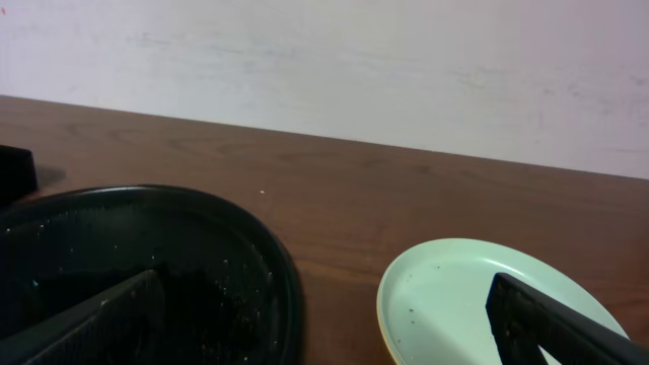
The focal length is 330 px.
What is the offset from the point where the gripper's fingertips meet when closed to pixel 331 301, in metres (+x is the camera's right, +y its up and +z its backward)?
(0.009, -0.075, -0.204)

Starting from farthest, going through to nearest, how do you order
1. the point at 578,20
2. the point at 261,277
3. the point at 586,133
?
1. the point at 586,133
2. the point at 578,20
3. the point at 261,277

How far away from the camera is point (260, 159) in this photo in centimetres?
52.6

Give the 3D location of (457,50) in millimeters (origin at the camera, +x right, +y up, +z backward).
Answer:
(216, 207, -519)

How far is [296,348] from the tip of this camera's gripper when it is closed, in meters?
0.18

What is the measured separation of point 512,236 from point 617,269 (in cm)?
11.1

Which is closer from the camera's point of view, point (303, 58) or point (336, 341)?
point (336, 341)

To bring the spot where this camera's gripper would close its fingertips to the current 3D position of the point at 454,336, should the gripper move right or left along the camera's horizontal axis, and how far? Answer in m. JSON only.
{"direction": "right", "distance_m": 0.111}

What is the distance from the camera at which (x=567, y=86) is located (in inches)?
20.94

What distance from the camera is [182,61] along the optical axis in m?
0.57

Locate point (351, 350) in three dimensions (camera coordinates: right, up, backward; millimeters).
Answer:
(24, -134, -260)

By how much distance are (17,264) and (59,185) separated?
145 mm

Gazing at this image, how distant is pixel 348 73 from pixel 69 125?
49.1cm

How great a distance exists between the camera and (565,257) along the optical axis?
38.5cm

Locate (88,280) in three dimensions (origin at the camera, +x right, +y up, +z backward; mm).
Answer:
(-207, -88, -290)

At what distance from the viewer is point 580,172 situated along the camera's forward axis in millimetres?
599

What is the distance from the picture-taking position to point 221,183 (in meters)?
0.45

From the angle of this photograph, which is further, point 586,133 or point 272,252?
point 586,133

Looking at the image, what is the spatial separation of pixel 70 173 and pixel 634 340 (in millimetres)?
652

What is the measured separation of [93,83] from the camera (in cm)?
61.7

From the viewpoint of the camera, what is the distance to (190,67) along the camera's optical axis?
577 mm

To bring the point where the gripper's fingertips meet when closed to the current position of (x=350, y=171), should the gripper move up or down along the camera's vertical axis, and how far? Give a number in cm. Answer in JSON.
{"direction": "up", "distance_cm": 4.9}

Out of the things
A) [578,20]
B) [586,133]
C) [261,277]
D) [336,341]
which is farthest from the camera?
[586,133]

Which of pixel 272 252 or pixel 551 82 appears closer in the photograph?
pixel 272 252

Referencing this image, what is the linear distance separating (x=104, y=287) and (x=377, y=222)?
0.29 meters

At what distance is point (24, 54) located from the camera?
608 mm

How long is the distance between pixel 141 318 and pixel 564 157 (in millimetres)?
706
